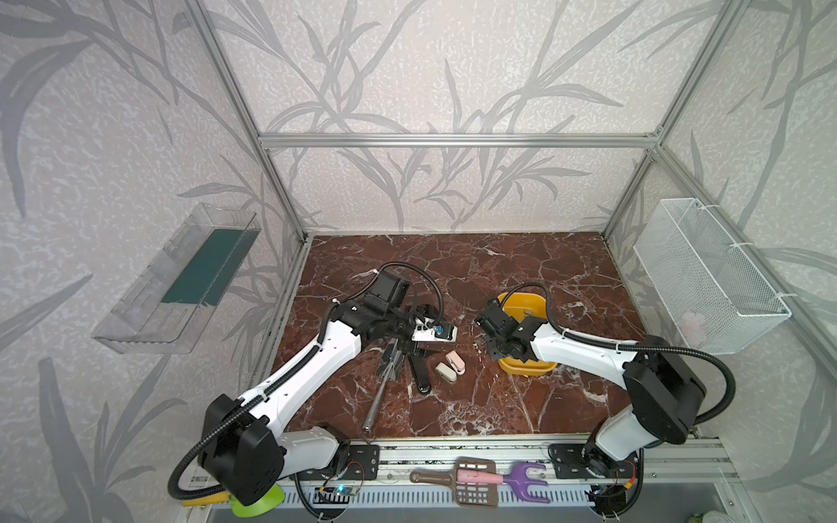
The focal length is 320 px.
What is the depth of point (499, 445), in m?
0.79
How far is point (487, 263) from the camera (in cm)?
115.5
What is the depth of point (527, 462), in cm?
77.0
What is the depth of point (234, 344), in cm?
88.8
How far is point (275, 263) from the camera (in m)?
1.11
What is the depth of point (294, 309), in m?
1.03
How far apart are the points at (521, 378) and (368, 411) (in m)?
0.42
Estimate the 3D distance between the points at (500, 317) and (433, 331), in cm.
16.1
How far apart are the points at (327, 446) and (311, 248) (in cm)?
75.8
